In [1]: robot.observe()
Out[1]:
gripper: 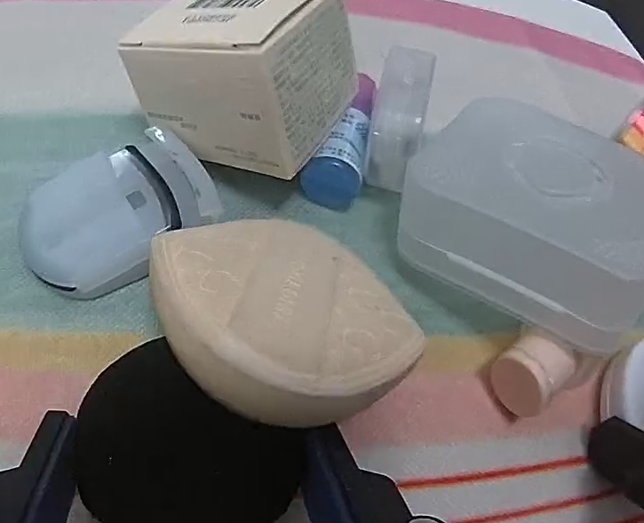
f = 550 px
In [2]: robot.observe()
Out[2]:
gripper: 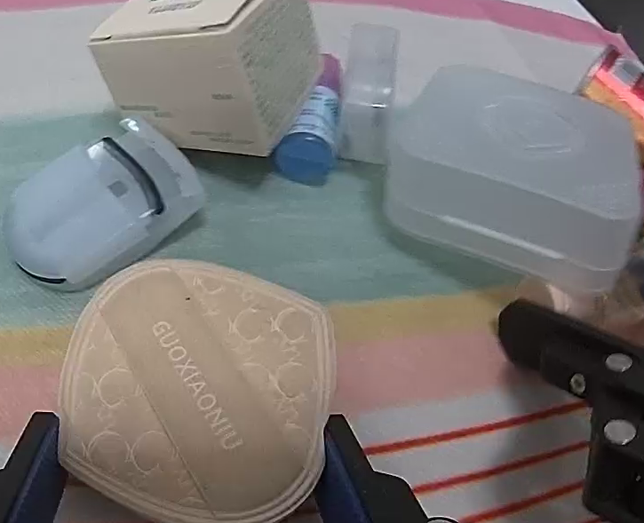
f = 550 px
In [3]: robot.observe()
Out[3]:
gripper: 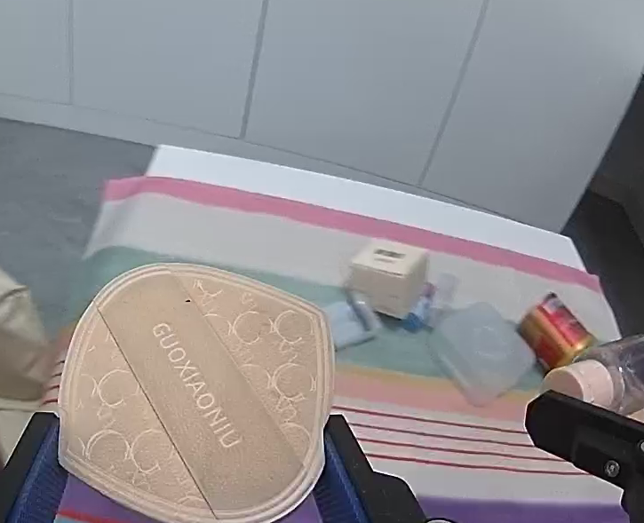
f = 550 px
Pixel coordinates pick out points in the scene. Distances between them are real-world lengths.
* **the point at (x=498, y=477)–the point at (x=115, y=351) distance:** 366 millimetres.
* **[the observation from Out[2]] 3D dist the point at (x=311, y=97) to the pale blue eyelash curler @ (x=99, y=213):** 79 millimetres.
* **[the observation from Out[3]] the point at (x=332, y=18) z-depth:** 1126 millimetres.
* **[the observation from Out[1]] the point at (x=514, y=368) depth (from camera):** 145 millimetres.
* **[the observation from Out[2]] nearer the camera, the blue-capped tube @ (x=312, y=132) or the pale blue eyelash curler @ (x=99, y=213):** The pale blue eyelash curler.
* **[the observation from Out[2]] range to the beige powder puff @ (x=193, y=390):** 109 millimetres.
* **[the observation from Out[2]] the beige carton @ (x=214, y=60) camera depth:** 134 millimetres.
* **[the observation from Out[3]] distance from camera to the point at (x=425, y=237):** 587 millimetres.
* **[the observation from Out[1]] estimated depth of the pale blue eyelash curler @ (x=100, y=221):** 137 millimetres.
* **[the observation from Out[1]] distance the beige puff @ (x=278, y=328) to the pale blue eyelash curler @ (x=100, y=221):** 64 millimetres.
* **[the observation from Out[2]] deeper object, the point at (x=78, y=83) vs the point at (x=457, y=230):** The point at (x=78, y=83).
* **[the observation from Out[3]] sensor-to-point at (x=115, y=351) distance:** 117 millimetres.
